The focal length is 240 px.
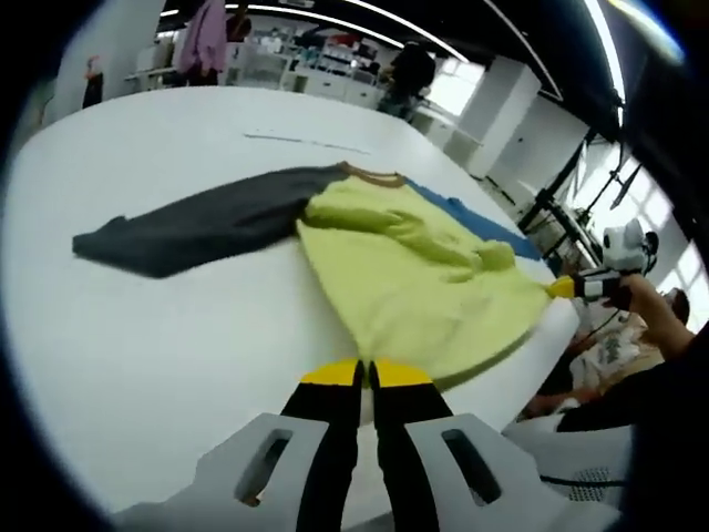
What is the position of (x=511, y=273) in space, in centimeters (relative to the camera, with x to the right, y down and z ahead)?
(24.6, 1.9, 34.0)

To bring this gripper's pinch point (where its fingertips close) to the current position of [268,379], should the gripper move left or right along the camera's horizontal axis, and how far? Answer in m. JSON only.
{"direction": "left", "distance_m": 0.068}

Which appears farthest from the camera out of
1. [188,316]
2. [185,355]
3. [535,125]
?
[535,125]

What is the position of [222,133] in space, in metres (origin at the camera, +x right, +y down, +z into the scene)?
(-0.287, -0.259, 0.360)

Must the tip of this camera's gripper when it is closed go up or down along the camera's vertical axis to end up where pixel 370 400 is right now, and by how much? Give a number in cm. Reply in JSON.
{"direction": "down", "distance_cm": 5.9}

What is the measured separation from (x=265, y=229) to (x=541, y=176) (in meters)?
4.83

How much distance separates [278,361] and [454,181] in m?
0.66

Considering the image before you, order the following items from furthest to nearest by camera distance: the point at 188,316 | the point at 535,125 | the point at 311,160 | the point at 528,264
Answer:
the point at 535,125
the point at 528,264
the point at 311,160
the point at 188,316

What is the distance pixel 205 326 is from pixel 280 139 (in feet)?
1.32

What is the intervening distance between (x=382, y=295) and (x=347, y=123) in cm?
62.8

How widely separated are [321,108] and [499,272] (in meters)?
0.76

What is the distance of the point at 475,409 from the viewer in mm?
184

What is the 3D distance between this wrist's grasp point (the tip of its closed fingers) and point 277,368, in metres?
0.08

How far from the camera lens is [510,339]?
23.3cm

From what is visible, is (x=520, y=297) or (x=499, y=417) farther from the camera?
(x=520, y=297)

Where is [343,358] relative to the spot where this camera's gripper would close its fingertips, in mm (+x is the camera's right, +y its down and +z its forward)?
(-14, 29, 58)

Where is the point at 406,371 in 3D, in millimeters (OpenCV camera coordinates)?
(19, 50, 97)

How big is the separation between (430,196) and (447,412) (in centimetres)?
44.9

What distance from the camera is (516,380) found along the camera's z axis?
0.737 ft

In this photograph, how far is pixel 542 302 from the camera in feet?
0.94

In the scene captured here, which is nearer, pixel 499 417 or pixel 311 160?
pixel 499 417

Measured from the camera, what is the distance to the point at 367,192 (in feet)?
1.20

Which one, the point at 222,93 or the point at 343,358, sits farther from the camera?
the point at 222,93

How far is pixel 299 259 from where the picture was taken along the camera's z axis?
0.23m

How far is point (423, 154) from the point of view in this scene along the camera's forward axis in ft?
2.32

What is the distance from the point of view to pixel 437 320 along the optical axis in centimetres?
21.6

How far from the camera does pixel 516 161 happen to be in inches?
144.97
